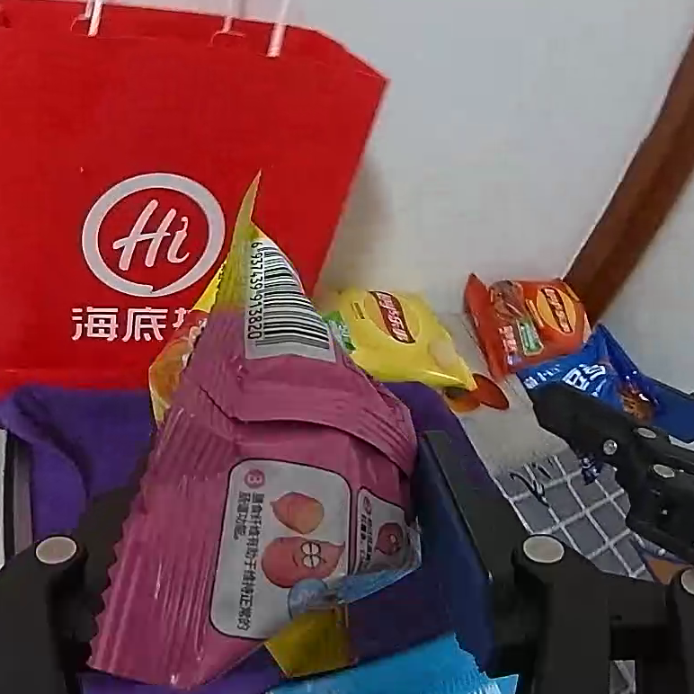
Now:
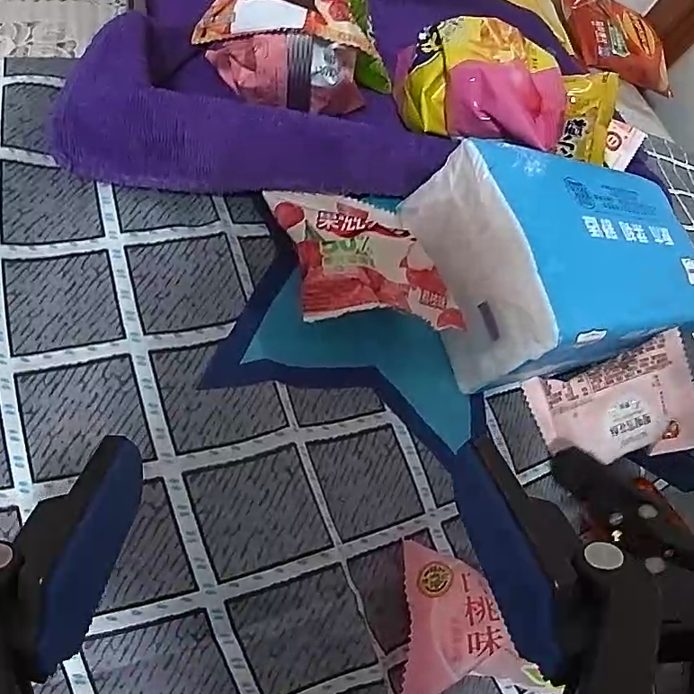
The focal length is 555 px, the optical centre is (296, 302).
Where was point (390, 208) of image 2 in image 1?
out of view
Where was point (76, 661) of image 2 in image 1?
out of view
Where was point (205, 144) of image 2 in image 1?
out of view
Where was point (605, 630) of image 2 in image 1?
on the gripper
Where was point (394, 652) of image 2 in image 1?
out of view
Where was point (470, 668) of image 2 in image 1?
out of view
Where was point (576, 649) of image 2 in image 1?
on the gripper
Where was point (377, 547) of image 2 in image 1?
out of view
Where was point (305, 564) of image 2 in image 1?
out of view
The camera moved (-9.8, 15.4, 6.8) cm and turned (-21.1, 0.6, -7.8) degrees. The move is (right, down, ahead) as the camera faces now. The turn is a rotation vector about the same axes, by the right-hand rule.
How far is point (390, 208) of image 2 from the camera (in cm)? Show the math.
In image 1: out of view, so can't triangulate
Depth by eye ≈ 23.6 cm
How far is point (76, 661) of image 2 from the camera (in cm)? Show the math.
In image 1: out of view, so can't triangulate
Depth by eye ≈ 11.3 cm
